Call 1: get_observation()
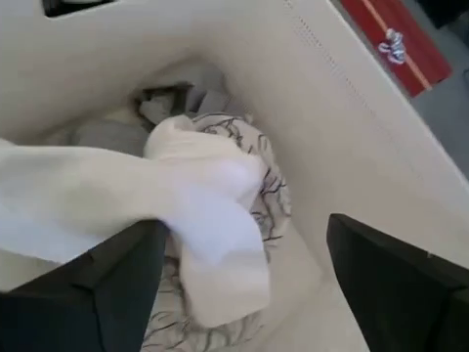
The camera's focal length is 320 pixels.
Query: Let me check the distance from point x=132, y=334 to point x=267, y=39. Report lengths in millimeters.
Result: Approx. 298 mm.
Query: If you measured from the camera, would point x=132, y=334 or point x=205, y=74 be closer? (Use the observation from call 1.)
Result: Point x=132, y=334.
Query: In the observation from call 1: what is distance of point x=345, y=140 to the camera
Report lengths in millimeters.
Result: Approx. 303 mm.
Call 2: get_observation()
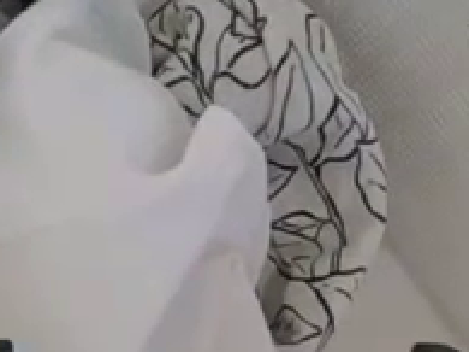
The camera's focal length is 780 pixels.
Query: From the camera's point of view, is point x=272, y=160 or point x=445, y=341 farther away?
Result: Point x=445, y=341.
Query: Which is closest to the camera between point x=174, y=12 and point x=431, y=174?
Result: Point x=174, y=12.
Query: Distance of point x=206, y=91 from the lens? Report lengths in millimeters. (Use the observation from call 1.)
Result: Approx. 341 mm.
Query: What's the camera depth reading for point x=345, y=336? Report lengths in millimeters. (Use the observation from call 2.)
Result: Approx. 393 mm.
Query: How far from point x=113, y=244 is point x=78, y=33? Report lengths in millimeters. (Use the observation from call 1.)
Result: Approx. 235 mm.
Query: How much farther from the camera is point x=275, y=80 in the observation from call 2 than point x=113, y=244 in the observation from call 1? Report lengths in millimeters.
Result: 222 mm.
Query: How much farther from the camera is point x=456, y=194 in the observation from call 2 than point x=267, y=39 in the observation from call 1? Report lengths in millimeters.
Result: 55 mm.
